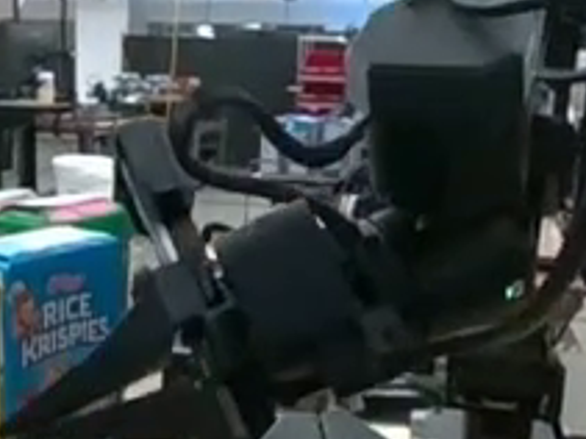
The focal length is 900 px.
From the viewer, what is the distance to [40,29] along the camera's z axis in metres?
5.430

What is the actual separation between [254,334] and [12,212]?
0.789 ft

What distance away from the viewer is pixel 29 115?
207.38 inches

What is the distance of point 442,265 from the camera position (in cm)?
32.6

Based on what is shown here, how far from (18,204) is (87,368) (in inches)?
8.33

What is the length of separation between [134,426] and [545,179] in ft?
0.571

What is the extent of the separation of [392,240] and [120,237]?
19.2 cm

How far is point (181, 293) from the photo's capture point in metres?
0.313

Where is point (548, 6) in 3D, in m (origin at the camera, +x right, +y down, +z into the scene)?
(0.085, -0.071, 0.316)

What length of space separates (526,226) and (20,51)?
5.402 meters

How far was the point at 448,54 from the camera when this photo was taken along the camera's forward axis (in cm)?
29.8

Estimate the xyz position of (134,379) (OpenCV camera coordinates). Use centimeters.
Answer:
(-5.7, 5.8, 31.9)

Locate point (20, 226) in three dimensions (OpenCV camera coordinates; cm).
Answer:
(-14.2, 0.4, 46.3)

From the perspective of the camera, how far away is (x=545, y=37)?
31.9 cm

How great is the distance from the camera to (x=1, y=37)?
209.21 inches

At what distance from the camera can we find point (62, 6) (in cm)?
546.4

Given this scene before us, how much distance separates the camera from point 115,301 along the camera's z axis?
1.378 feet
